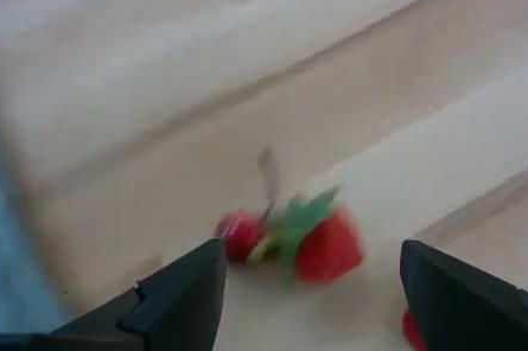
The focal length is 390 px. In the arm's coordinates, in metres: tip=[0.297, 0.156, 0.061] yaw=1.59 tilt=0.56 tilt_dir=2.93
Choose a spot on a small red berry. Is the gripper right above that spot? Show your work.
Small red berry: at (237, 233)
Going straight down, the gripper lands at: (295, 257)
Offset right in the picture: about -0.021 m
Offset up in the picture: about 0.009 m
Picture right, in the arm's axes = (cos(yaw), sin(yaw)) = (cos(1.59), sin(1.59)) = (-0.019, 1.000)
Picture up, in the arm's axes = (-sin(yaw), cos(yaw)) = (-1.000, -0.019)
Move = offset right * picture right + offset up * picture up = -0.021 * (-0.019, 1.000) + 0.009 * (-1.000, -0.019) = (-0.009, -0.021) m
New position = tip + move = (0.297, 0.156) + (-0.009, -0.021) = (0.288, 0.135) m
Length of the move = sqrt((-0.009)^2 + (-0.021)^2) = 0.023 m
Lined up (within 0.02 m)? 0.023 >= 0.02, so no
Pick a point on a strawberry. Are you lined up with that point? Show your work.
Strawberry: at (325, 247)
Going straight down, the gripper lands at: (295, 257)
Offset right in the picture: about 0.011 m
Offset up in the picture: about 0.004 m
Picture right, in the arm's axes = (cos(yaw), sin(yaw)) = (cos(1.59), sin(1.59)) = (-0.019, 1.000)
Picture up, in the arm's axes = (-sin(yaw), cos(yaw)) = (-1.000, -0.019)
Move = offset right * picture right + offset up * picture up = 0.011 * (-0.019, 1.000) + 0.004 * (-1.000, -0.019) = (-0.004, 0.011) m
New position = tip + move = (0.297, 0.156) + (-0.004, 0.011) = (0.293, 0.167) m
Length of the move = sqrt((-0.004)^2 + 0.011^2) = 0.012 m
Lined up (within 0.02 m)? 0.012 < 0.02, so yes
